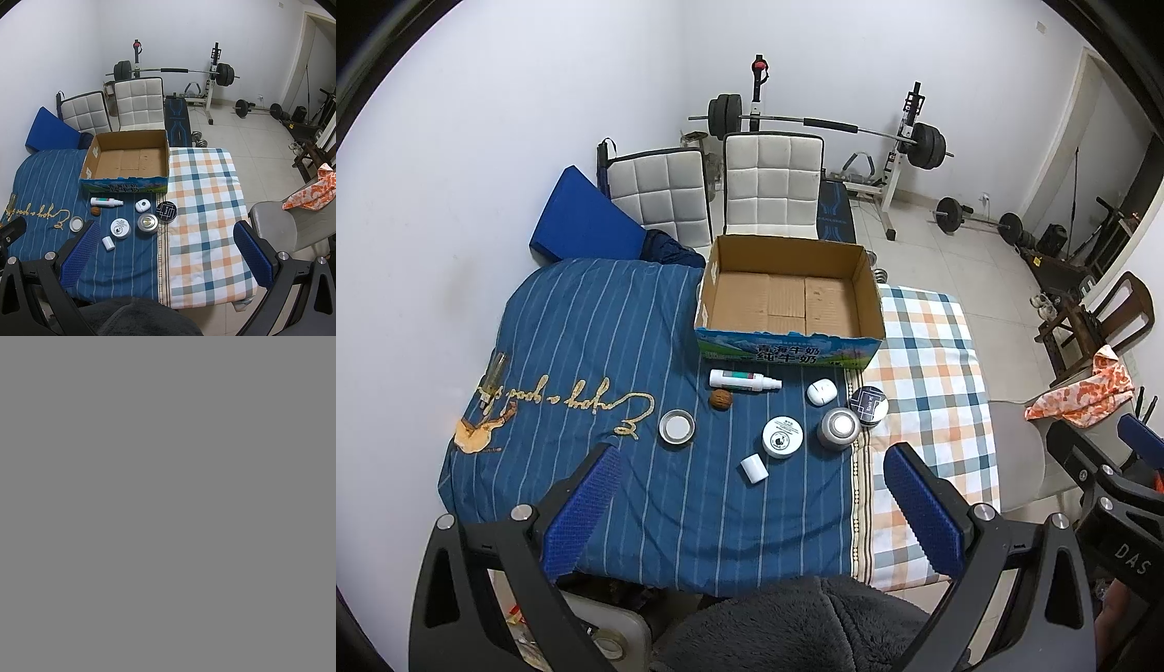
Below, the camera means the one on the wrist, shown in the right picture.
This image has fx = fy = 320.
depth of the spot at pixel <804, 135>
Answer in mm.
1022
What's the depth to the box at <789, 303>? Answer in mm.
700
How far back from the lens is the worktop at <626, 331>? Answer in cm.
64.8
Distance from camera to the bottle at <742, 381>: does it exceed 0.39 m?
yes
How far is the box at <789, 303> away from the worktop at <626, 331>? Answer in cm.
36.4
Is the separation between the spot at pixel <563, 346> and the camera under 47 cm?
no
